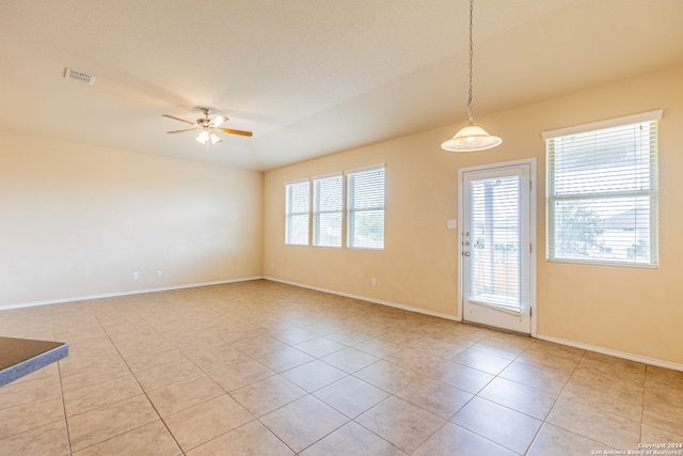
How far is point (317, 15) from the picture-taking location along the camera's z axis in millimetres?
2492

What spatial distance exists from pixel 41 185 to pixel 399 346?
6.23m

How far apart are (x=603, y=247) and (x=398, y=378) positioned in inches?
104

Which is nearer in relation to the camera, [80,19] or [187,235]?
[80,19]

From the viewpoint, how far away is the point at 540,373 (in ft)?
8.95

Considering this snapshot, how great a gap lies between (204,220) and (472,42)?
614 cm

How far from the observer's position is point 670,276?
2846mm

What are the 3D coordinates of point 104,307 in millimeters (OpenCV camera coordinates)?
(-3891, 1294, 4895)

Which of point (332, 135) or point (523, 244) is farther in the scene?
point (332, 135)

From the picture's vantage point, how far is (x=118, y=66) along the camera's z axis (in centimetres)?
318

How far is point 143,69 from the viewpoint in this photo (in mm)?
3244

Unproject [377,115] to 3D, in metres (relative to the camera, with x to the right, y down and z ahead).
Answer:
(0.53, -1.66, 4.42)

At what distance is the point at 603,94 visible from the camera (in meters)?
3.20

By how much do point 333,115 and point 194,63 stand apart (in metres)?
2.04

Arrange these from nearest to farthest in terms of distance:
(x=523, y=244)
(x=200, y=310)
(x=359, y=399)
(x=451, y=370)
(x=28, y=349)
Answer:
(x=28, y=349)
(x=359, y=399)
(x=451, y=370)
(x=523, y=244)
(x=200, y=310)

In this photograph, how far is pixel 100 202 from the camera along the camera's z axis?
5520 millimetres

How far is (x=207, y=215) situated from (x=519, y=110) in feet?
20.6

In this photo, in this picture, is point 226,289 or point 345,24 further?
point 226,289

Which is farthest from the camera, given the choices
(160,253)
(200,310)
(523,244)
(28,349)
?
(160,253)

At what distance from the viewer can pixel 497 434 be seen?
1.92 m

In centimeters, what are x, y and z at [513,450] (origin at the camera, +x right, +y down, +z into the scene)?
(103, 132, 178)

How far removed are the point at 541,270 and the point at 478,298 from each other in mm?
856

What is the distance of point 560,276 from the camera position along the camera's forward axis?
11.3 feet
